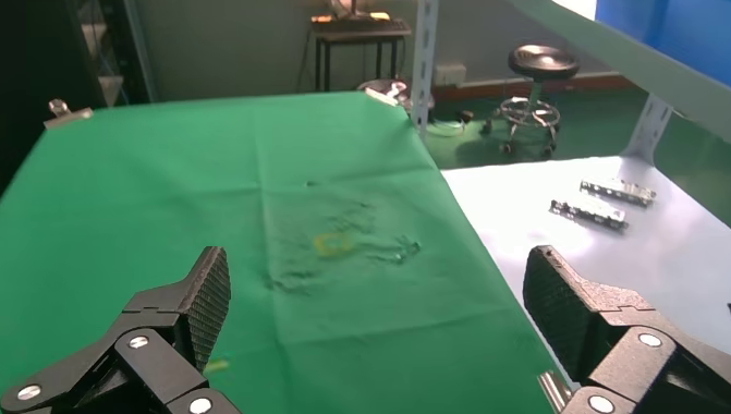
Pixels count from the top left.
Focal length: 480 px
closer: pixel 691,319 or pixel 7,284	pixel 7,284
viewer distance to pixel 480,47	264.8 centimeters
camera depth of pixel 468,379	41.7 centimeters
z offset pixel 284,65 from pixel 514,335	192.0 centimeters
